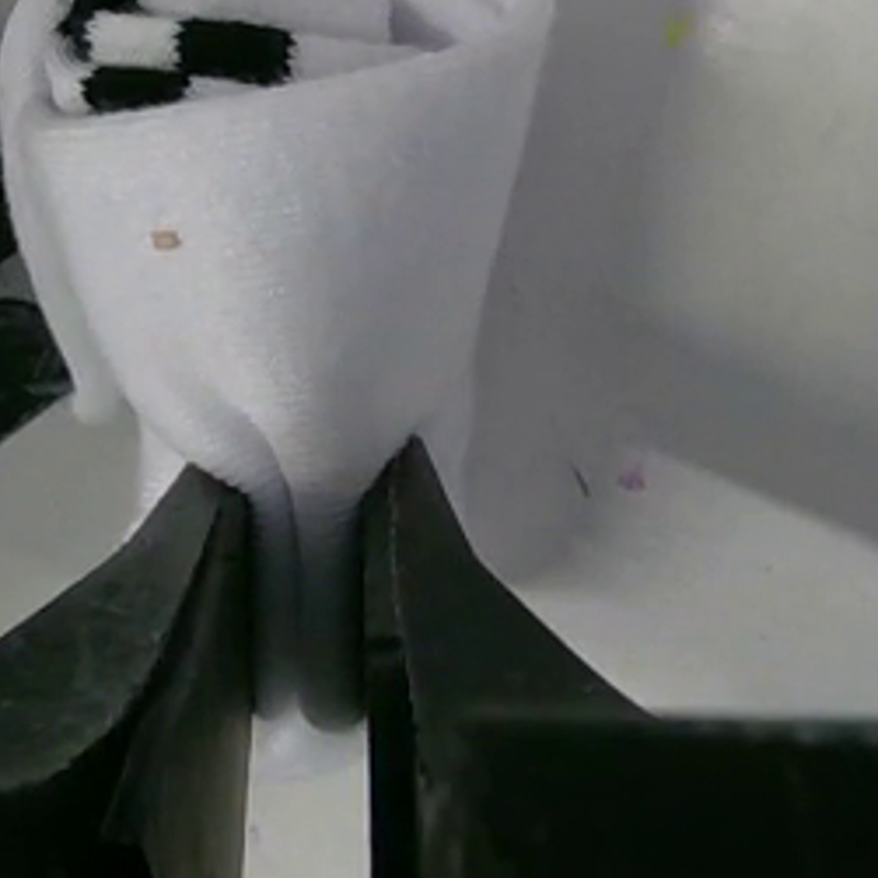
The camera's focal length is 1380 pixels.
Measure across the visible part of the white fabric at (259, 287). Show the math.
Real size ≈ 4.5 cm
Edges: (23, 241), (473, 330)
Size in the image = √((473 − 23)² + (330 − 241)²) = 459 px
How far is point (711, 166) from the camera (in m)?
0.139
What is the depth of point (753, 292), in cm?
14.2
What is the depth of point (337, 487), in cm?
12.1
